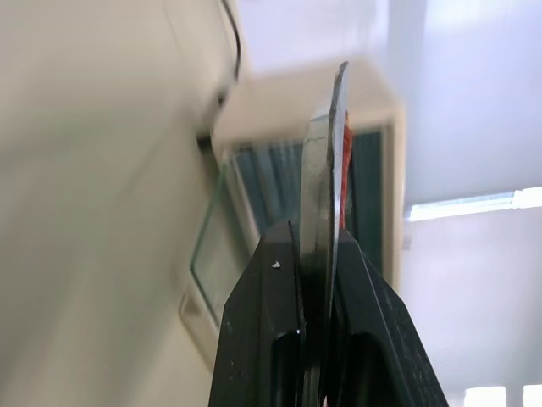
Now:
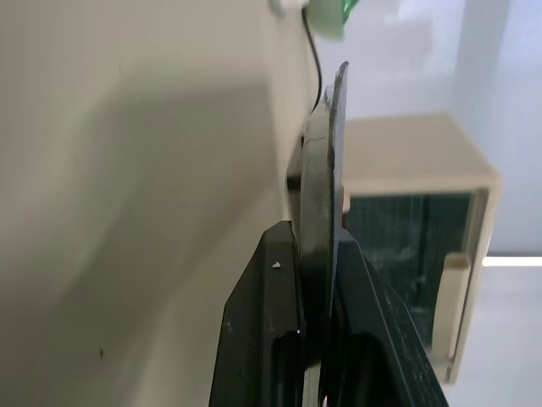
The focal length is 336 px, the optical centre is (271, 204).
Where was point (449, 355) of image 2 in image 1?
hidden
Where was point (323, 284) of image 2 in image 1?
on the gripper
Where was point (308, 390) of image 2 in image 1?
moved
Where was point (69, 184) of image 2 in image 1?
out of view
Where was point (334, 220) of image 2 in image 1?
on the gripper
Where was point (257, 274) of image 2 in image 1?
on the gripper
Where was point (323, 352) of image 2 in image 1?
on the gripper
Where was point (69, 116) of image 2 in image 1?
out of view
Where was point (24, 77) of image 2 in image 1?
out of view
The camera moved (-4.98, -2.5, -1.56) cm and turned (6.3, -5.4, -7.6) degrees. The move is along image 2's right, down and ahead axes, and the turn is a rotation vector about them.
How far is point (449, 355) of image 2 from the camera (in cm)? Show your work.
Match in image 1: hidden, so can't triangulate
Estimated depth ≈ 40.4 cm
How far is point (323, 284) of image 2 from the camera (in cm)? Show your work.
Match in image 1: it moves with the camera, so can't triangulate
Estimated depth ≈ 6.6 cm
